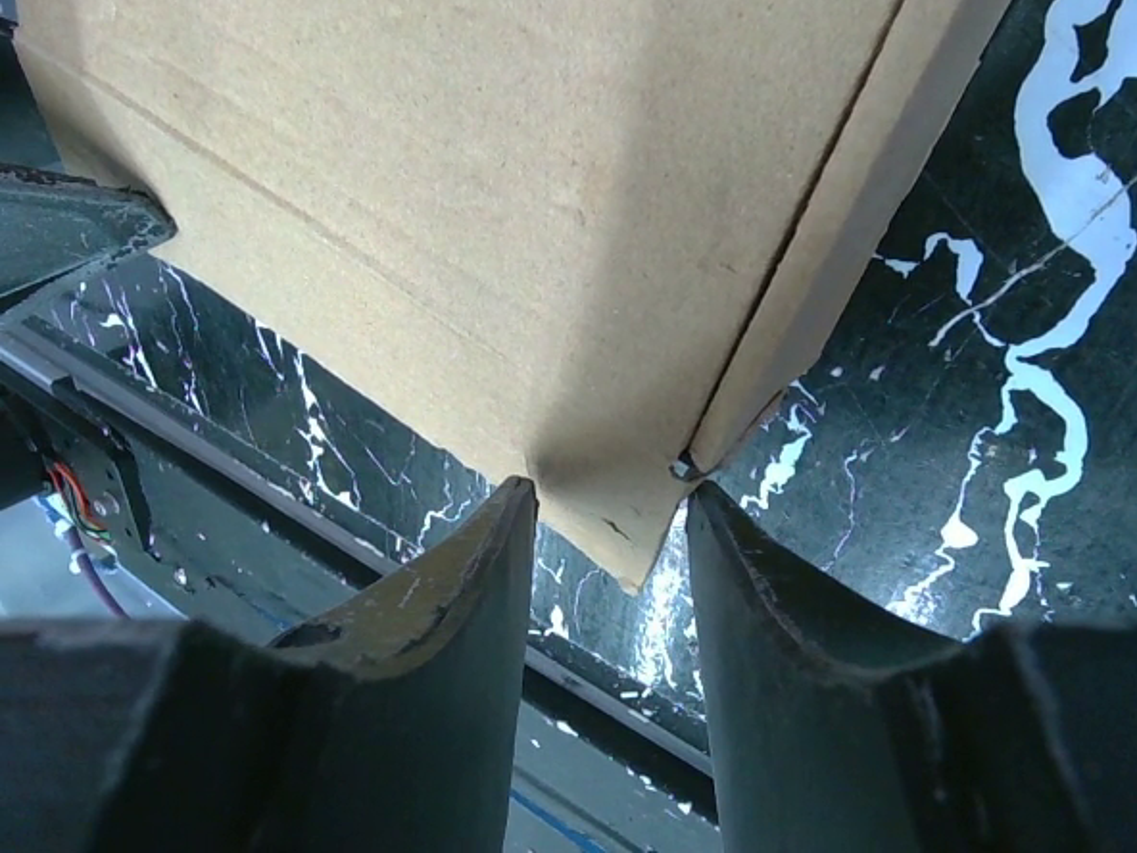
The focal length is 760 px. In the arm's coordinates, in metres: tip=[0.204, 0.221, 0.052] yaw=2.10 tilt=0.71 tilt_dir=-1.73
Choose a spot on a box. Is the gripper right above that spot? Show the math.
Box: pixel (565, 189)
Going straight down, the gripper lands at: (613, 498)
Error right in the picture ≈ 0.003 m
Error up in the picture ≈ 0.062 m
Picture right, in the arm's axes = (cos(yaw), sin(yaw)) = (cos(2.10), sin(2.10)) = (-0.505, 0.863)
Picture up, in the arm's axes = (-sin(yaw), cos(yaw)) = (-0.863, -0.505)
Move = error right · picture right + error up · picture up = 0.003 · (-0.505, 0.863) + 0.062 · (-0.863, -0.505) = (-0.055, -0.029) m
New position = tip + move = (0.204, 0.221) + (-0.055, -0.029) = (0.149, 0.192) m
Length of the move = √((-0.055)² + (-0.029)²) = 0.062 m
Lined up (within 0.02 m)? 0.062 ≥ 0.02, so no
